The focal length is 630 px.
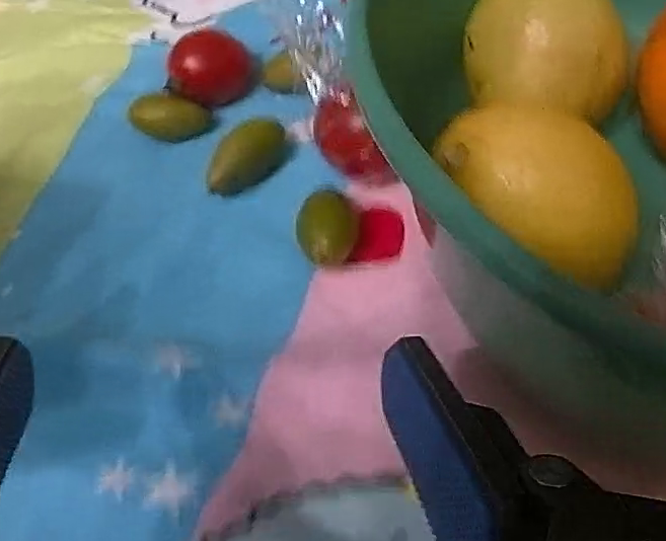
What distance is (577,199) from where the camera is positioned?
5.07 inches

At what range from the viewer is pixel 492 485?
8.0cm

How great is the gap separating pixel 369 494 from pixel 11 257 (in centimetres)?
15.4

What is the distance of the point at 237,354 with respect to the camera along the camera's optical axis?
172mm

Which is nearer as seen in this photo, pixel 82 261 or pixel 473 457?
pixel 473 457

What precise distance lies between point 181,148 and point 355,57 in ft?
0.394

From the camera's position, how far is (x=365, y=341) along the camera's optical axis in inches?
6.70

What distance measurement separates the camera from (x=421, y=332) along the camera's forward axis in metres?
0.171

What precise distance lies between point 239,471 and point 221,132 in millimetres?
131

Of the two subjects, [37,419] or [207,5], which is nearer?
[37,419]

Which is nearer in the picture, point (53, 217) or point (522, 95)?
point (522, 95)

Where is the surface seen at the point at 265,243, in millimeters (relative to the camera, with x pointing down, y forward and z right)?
(-8, 197, -21)

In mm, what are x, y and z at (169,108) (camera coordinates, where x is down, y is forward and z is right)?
(-60, 222, -60)

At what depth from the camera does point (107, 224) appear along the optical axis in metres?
0.211

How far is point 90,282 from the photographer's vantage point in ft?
0.646

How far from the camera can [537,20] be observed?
0.170 meters

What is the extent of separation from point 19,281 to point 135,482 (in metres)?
0.093

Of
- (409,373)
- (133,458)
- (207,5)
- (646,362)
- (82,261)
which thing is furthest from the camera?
(207,5)

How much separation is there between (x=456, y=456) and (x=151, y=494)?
9.3 centimetres

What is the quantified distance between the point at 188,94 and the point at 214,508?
0.154 metres

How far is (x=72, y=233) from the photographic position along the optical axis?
0.691ft

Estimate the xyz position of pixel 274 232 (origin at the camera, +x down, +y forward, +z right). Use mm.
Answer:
(-12, 199, -19)

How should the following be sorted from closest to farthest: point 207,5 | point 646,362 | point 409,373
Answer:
point 646,362 < point 409,373 < point 207,5
